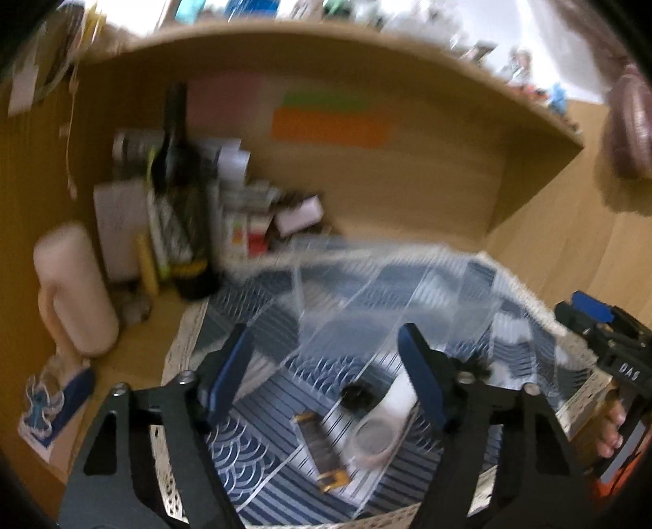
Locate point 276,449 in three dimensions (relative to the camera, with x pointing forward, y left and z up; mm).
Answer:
(162, 41, -155)

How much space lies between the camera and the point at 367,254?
433 mm

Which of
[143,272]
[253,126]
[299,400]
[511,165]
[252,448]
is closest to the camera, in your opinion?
[252,448]

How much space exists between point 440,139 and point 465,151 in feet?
0.221

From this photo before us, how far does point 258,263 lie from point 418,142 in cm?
36.7

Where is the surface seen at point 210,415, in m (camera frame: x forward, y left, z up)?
(0.059, 0.034, -0.046)

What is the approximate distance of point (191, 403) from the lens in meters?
0.061

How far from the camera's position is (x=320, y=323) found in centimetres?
23.0

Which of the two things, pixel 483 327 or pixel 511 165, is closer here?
pixel 483 327

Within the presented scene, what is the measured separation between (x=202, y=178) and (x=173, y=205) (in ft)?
0.172

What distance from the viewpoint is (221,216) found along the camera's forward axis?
32.3 centimetres

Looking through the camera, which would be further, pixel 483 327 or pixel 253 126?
pixel 253 126

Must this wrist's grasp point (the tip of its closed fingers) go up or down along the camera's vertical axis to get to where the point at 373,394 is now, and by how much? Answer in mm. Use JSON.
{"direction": "down", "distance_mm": 90}

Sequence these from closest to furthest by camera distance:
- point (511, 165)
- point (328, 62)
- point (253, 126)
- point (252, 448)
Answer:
point (252, 448) < point (328, 62) < point (253, 126) < point (511, 165)

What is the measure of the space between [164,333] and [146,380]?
0.241 ft

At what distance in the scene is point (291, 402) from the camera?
0.209 m

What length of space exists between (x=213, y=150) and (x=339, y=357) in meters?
0.299

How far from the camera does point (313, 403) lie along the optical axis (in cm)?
21.1

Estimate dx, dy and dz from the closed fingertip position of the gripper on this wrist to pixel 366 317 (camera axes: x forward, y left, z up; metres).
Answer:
(0.110, -0.041, -0.019)

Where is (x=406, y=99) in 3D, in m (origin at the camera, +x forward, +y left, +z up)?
(0.371, -0.147, 0.300)

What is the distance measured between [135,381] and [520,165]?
753 millimetres

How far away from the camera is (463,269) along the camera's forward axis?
454 mm

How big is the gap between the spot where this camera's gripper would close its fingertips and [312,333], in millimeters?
109

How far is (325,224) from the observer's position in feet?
1.597

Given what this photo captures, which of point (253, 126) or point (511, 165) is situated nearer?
point (253, 126)

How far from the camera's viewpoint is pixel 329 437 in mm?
181

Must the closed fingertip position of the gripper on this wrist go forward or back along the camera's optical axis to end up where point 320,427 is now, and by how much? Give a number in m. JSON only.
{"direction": "forward", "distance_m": 0.058}
